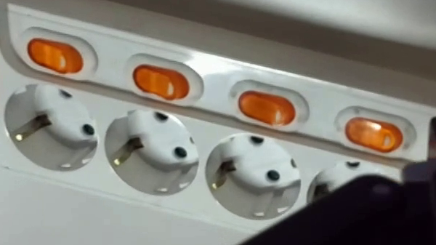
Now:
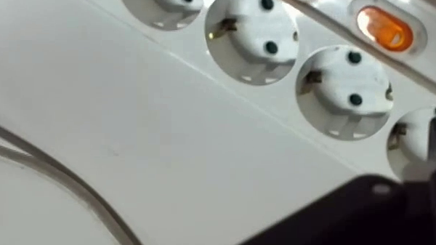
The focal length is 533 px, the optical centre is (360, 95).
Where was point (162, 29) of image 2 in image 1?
[167, 194]
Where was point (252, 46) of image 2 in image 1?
[254, 179]
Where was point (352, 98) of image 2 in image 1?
hidden
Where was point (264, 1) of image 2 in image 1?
[254, 138]
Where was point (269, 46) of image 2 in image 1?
[270, 174]
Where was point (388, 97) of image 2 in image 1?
hidden
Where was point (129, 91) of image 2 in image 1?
out of view
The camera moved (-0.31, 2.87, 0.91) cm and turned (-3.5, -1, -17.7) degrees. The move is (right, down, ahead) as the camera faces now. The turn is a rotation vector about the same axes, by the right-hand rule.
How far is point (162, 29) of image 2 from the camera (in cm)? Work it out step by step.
In image 1: (167, 194)
Lens distortion: small
Without the rotation = (167, 194) rotated by (3.5, 1, 17.7) degrees = (163, 100)
Parallax in y = 100 − 29 = 71 px
Pixels from centre = 100 − 95 = 5 px
Depth = (focal length × move down − pixels from centre × move ahead) ÷ parallax = (533 × 2.87 − 5 × 0.91) ÷ 71 = (1529.71 − 4.55) ÷ 71 = 1525.16 ÷ 71 = 21.5 cm
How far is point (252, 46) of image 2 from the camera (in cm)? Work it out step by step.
In image 1: (254, 179)
Lens distortion: small
Without the rotation = (254, 179) rotated by (3.5, 1, 17.7) degrees = (249, 112)
Parallax in y = 112 − 46 = 66 px
Pixels from centre = 112 − 95 = 17 px
Depth = (focal length × move down − pixels from centre × move ahead) ÷ parallax = (533 × 2.87 − 17 × 0.91) ÷ 66 = (1529.71 − 15.47) ÷ 66 = 1514.24 ÷ 66 = 22.9 cm
